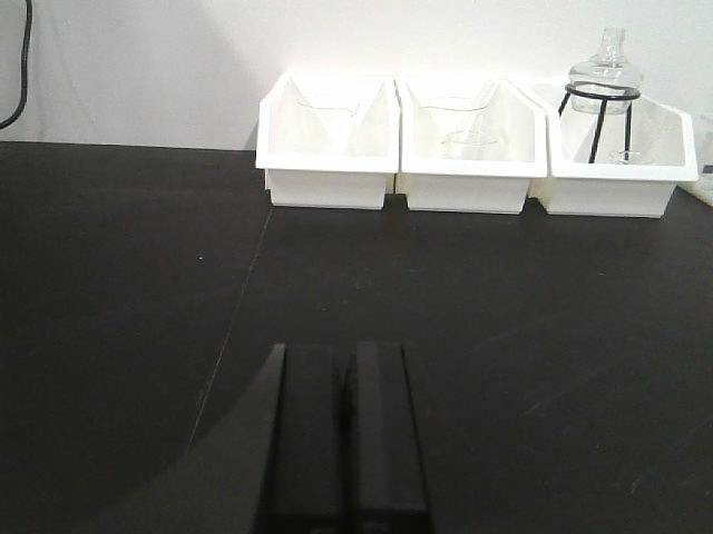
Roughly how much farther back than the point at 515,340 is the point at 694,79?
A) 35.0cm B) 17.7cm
A
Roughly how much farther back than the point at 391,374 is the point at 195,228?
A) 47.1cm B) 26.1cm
A
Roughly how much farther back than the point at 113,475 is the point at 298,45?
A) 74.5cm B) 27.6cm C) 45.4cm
C
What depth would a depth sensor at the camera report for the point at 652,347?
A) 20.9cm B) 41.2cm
B
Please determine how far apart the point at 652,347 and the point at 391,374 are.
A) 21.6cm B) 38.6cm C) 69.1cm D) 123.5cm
B
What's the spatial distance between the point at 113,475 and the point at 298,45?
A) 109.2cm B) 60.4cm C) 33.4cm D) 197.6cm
B
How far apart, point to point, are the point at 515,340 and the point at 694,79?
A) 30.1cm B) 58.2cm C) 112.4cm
B
